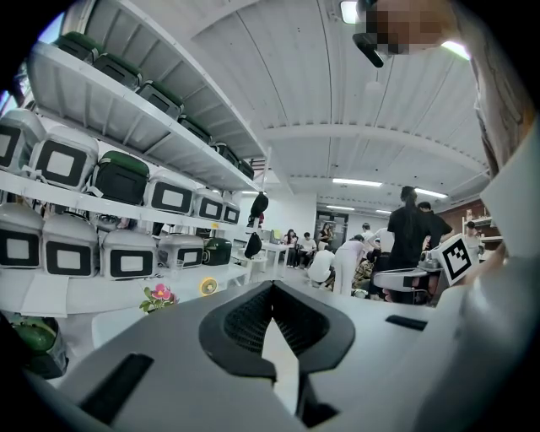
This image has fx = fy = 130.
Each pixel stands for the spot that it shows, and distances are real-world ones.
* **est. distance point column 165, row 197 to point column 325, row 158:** 326 cm
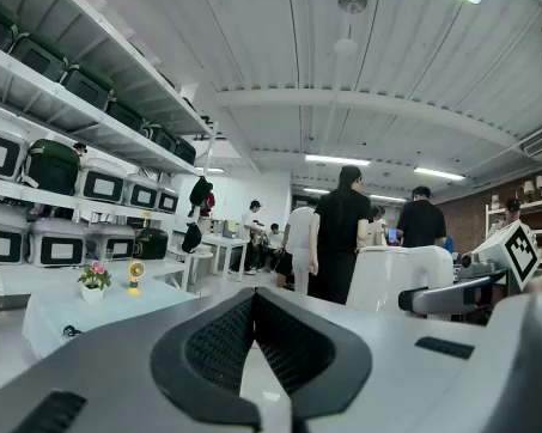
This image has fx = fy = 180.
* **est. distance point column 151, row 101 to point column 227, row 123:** 200 cm
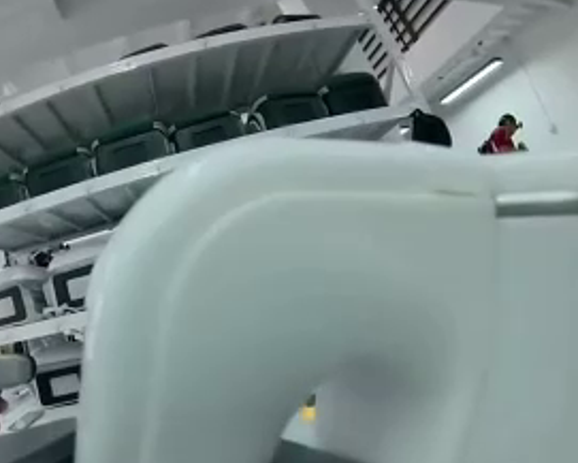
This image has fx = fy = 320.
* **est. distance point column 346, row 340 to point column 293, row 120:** 130 cm
